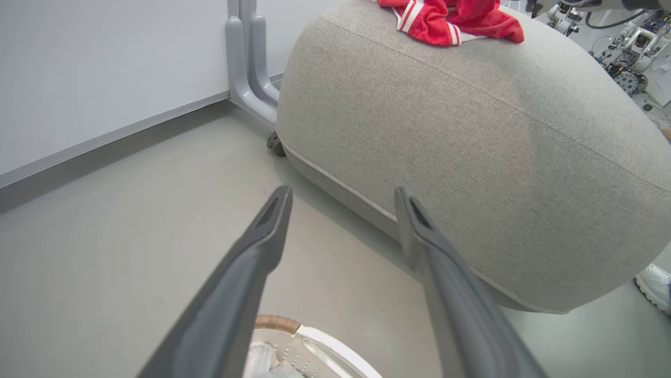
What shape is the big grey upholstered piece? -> Rounded, with soft curved edges
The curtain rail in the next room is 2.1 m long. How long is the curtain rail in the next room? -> The curtain rail in the next room is 2.1 m long.
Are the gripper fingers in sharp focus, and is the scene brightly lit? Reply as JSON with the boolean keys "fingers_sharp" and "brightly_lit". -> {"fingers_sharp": false, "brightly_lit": true}
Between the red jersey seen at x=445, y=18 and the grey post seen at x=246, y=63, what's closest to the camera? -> the red jersey
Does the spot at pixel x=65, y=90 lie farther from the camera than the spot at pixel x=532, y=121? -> yep
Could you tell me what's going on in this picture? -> Two dark gripper fingers reach out over a grey floor, with a pale basket below them and a rounded grey upholstered piece of furniture ahead that has red and white fabric lying on top.
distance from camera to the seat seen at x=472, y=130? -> about 29.6 centimeters
